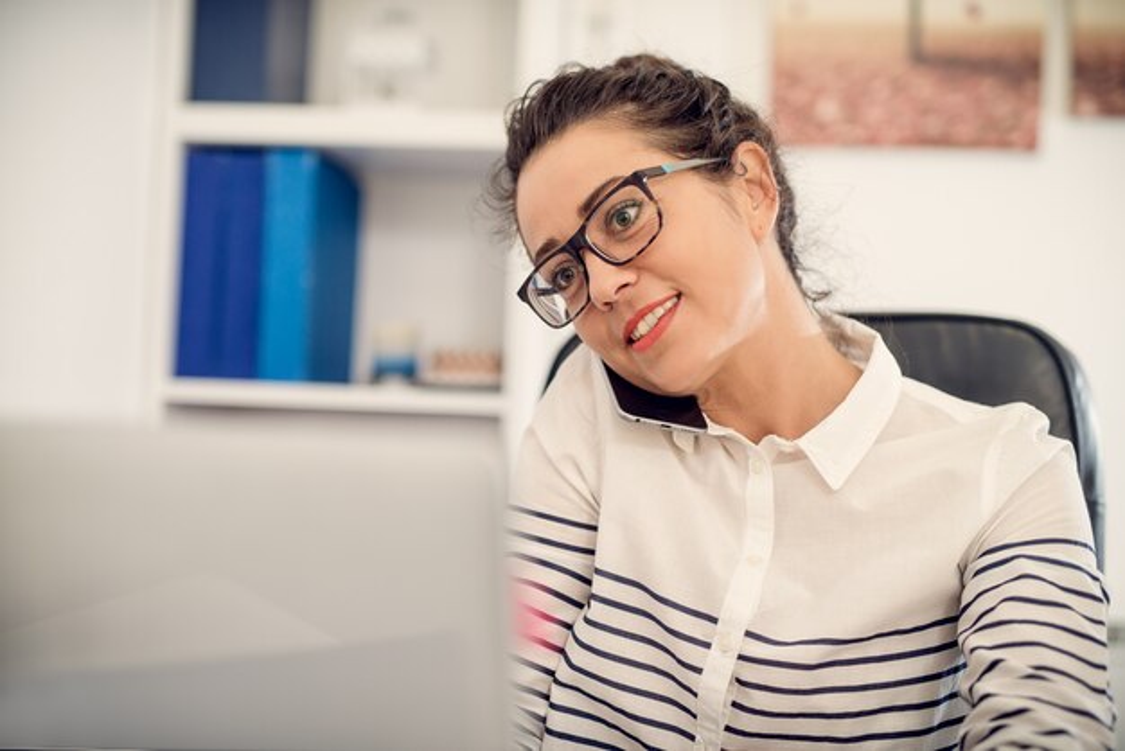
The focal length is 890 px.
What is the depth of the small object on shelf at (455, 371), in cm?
172.5
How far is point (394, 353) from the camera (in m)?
1.758
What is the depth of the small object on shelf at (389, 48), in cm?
174.8
